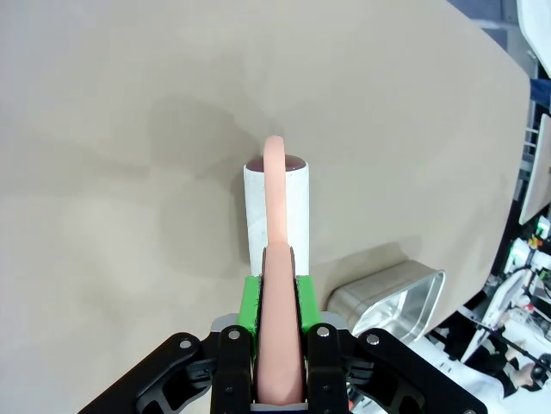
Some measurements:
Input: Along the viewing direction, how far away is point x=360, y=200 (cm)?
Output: Depth: 31.6 cm.
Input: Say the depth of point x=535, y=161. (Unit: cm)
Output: Close to 118.2 cm.
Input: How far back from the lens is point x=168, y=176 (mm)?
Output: 206 mm.
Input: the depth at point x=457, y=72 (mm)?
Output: Looks like 347 mm.
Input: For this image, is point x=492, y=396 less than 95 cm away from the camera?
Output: yes
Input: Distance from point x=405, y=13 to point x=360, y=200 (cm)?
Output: The distance is about 21.1 cm.
